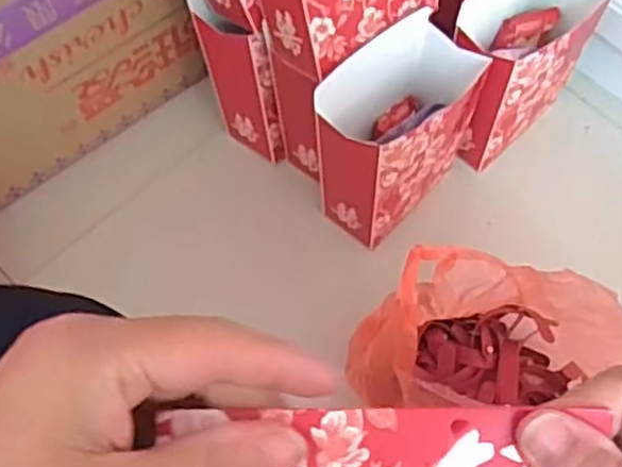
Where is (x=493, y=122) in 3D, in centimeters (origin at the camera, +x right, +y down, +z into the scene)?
(18.5, -11.2, 78.8)

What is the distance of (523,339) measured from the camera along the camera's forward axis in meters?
0.73

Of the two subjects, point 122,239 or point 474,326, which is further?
point 122,239

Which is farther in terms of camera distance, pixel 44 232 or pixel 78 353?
pixel 44 232

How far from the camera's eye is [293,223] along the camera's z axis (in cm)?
84.3

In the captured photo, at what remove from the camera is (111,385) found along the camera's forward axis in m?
0.21

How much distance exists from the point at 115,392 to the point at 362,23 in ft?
1.65

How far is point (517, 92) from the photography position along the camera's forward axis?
739 mm

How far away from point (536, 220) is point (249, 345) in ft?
2.22

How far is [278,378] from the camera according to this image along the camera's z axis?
0.23 metres

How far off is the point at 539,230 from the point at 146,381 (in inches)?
27.40

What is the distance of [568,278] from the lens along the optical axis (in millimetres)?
621

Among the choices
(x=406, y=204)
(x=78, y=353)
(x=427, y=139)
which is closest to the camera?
(x=78, y=353)

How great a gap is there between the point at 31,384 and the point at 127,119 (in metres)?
0.70

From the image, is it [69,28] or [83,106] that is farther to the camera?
[83,106]

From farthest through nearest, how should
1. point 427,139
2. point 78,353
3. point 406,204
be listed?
1. point 406,204
2. point 427,139
3. point 78,353

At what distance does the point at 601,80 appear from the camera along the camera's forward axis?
888 millimetres

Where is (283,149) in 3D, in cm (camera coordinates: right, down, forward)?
(-2.9, -8.8, 83.3)

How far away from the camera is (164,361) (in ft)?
0.70

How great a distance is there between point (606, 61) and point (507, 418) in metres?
0.76

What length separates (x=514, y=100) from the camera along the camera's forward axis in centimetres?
74.9

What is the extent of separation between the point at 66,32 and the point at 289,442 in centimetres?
59.0

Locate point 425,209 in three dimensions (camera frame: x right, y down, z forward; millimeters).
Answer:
(123, -26, 833)
